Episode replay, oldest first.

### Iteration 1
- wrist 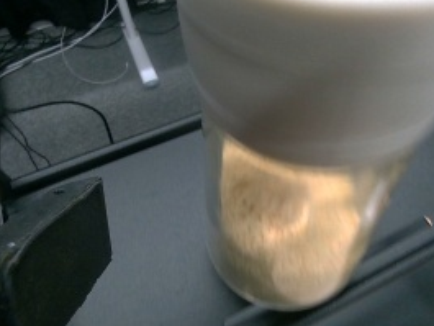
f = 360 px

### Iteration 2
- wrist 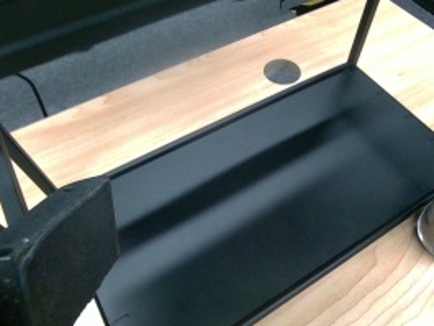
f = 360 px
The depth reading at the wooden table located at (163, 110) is 0.41 m.
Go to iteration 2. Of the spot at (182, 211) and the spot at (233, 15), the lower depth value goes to the spot at (182, 211).
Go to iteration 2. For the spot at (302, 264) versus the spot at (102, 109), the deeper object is the spot at (102, 109).
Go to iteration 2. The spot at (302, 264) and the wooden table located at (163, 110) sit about 0.23 m from each other.
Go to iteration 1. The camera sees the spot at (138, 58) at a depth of 1.70 m.
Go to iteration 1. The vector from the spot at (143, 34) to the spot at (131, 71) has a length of 0.27 m.
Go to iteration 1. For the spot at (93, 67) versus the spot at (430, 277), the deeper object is the spot at (93, 67).
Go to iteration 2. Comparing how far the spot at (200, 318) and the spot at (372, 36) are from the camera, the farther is the spot at (372, 36).
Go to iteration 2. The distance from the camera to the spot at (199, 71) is 0.44 m.
